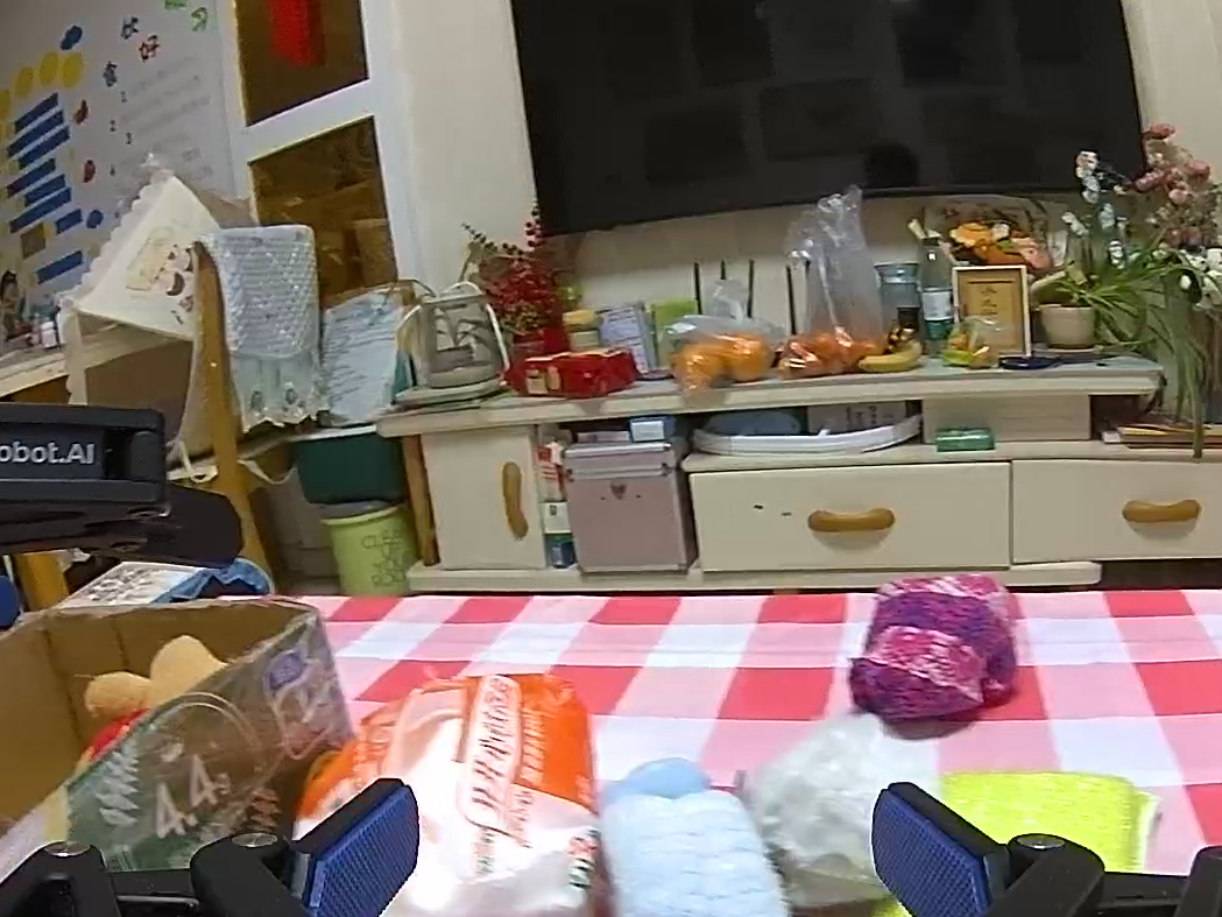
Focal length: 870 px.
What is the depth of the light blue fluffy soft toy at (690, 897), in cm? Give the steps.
Actual size ≈ 4.7 cm
Edges: (611, 911), (778, 882)
Size in the image = √((778 − 611)² + (911 − 882)²) = 169 px
Distance from the camera = focal length × actual size / size in the image = 870 × 4.7 / 169 = 24.2 cm
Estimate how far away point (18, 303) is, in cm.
217.4
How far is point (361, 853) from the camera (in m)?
0.106
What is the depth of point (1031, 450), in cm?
124.8
